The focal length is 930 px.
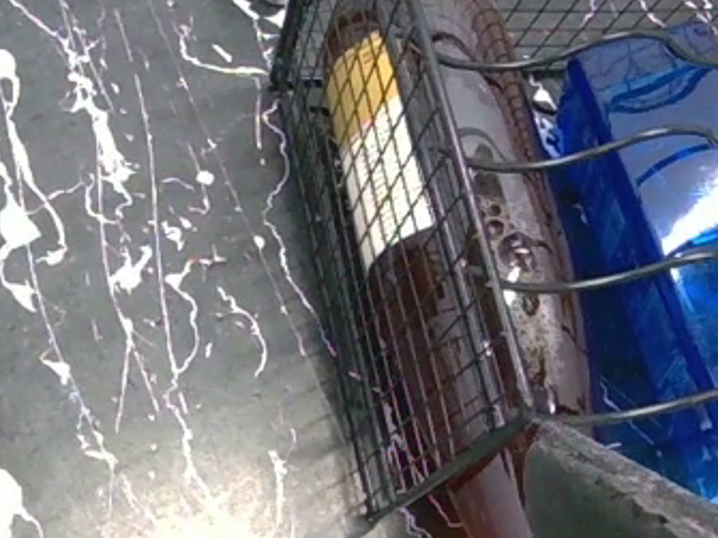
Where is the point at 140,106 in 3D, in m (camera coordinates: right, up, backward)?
(-0.095, 0.070, -0.395)

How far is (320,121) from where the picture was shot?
0.404 m

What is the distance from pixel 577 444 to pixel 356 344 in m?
0.237

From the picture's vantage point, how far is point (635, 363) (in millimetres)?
362

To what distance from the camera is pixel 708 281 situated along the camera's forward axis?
34.8 centimetres

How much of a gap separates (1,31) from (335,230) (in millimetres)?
169

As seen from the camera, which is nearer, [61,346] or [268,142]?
[61,346]

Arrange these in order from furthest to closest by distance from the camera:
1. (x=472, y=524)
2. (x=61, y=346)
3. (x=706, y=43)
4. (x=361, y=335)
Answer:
1. (x=706, y=43)
2. (x=361, y=335)
3. (x=61, y=346)
4. (x=472, y=524)

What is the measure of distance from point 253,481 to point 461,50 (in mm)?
178

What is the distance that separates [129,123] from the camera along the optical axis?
389mm

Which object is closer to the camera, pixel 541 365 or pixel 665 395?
pixel 541 365

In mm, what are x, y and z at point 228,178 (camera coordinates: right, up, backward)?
(-56, 38, -391)

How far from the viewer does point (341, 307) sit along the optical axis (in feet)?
1.208

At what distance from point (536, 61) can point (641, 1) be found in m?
0.092

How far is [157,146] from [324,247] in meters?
0.082

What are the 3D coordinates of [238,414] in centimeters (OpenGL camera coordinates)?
(-4.6, -5.6, -35.0)

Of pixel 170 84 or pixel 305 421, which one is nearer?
pixel 305 421

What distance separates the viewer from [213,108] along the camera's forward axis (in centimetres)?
40.4

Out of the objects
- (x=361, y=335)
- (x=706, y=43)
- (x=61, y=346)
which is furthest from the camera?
(x=706, y=43)

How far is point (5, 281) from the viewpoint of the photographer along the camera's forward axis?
1.136ft

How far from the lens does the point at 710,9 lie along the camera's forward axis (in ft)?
1.665

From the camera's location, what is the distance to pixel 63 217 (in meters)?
0.363

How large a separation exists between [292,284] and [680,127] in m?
0.162
